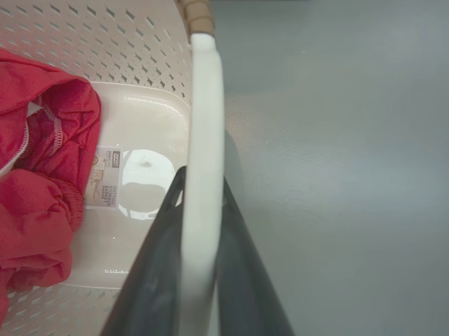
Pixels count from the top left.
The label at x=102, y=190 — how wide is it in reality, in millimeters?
Best guess: 25 millimetres.

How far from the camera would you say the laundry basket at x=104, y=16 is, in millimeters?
It's roughly 162 millimetres from the lens.

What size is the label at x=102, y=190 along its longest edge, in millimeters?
It measures roughly 50 millimetres.

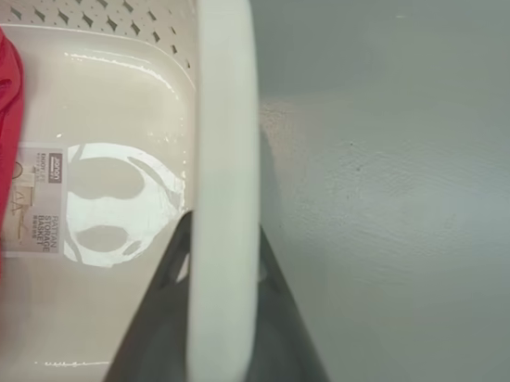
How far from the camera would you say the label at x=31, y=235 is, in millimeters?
It's roughly 205 millimetres from the lens.

